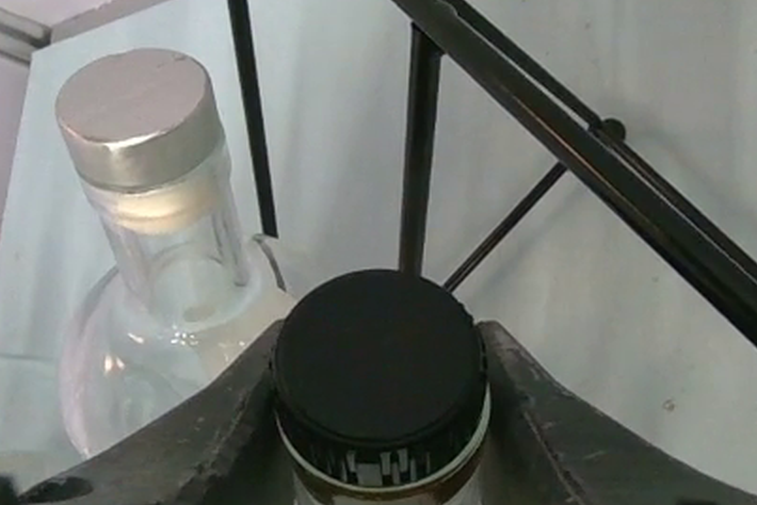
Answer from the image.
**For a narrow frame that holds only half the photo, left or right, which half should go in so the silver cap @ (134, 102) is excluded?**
right

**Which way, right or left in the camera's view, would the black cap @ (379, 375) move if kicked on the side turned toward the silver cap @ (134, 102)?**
right

